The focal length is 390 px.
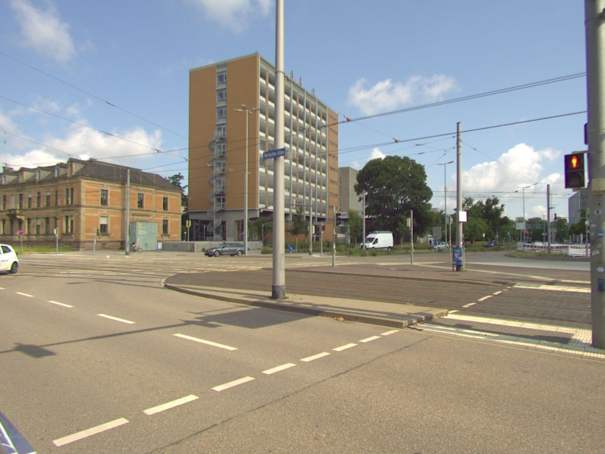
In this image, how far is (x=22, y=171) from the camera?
66280 millimetres

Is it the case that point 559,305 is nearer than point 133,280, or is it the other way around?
point 559,305

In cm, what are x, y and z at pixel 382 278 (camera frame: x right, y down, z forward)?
(348, 217, 1704)

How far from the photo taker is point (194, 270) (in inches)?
832

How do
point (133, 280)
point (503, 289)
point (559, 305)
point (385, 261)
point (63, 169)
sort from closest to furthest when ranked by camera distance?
point (559, 305) → point (503, 289) → point (133, 280) → point (385, 261) → point (63, 169)

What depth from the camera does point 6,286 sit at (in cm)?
1375

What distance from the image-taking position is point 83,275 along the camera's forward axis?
61.0ft

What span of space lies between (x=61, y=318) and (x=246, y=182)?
7123cm

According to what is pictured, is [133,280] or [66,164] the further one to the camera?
[66,164]

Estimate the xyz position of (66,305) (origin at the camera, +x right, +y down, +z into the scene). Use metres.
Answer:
(-5.73, 1.84, 9.54)

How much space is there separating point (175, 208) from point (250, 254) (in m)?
40.4

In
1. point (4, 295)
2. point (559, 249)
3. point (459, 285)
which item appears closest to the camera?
point (4, 295)

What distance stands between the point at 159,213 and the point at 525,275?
62.6 m

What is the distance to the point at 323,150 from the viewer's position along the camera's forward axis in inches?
366

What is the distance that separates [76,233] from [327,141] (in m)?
59.0

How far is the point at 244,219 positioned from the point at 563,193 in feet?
180

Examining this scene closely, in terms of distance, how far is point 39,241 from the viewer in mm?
63297

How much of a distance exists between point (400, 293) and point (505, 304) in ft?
9.79

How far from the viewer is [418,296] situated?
11.7 meters

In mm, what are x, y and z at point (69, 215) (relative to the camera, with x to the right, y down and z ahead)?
(-35039, -1724, 58959)

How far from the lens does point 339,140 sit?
9370 millimetres

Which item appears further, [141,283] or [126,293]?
[141,283]

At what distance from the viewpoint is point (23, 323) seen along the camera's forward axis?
7.23m
